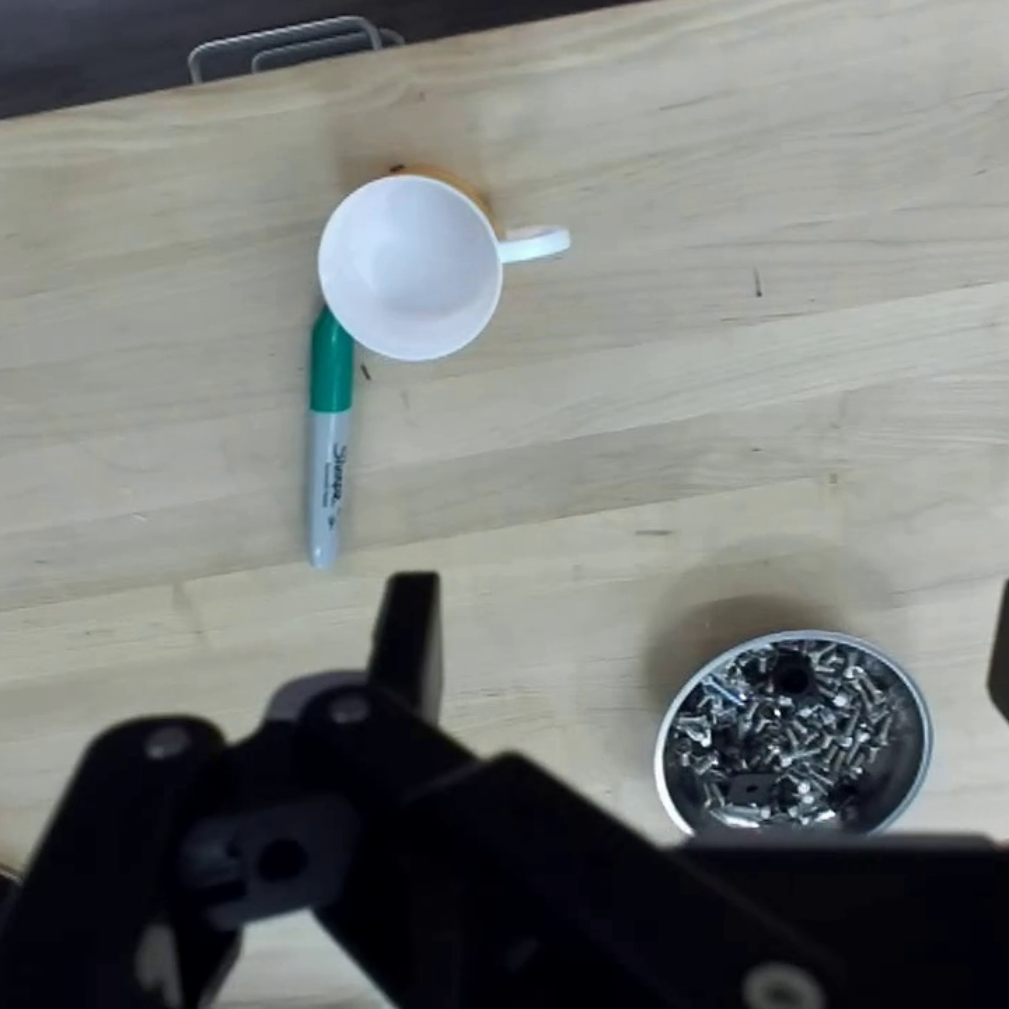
Input: From this photo, how wide is the mug seen at (414,254)? Report lengths in cm. No need to be exact.
Output: 8
Input: How far is the marker seen at (327,474) from the mug seen at (414,254)? Report lengths in cm. No need to be exact.
Output: 12
Input: How much distance separates the camera from the mug seen at (414,254)? Report lengths in cm. No need to be exact.
Output: 47
Input: Say the depth of the marker seen at (327,474). Report lengths in cm. No need to be exact.
Output: 51
